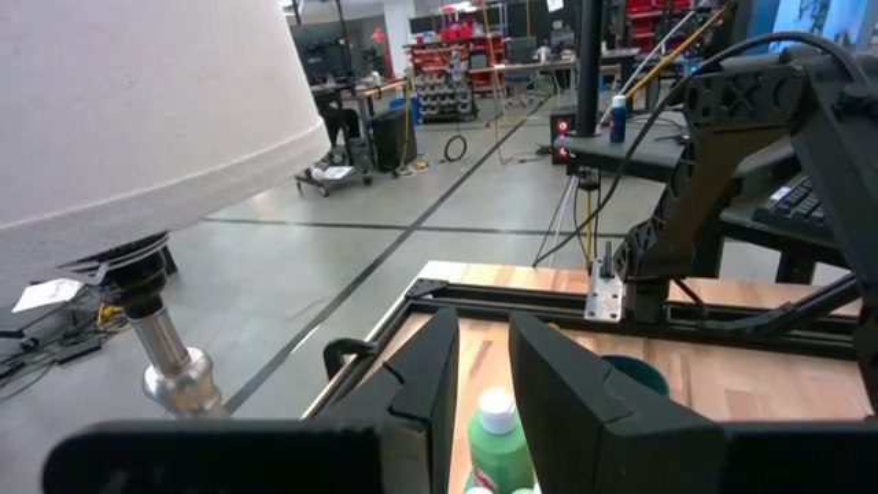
| gripper lateral delta to the green bottle at pixel (497, 437) | right by 2.9 centimetres |
| end effector approach distance the green bottle at pixel (497, 437) | 16.5 centimetres |
| fingers-to-green bottle at pixel (497, 437) vertical offset, tool frame | down by 18.6 centimetres |
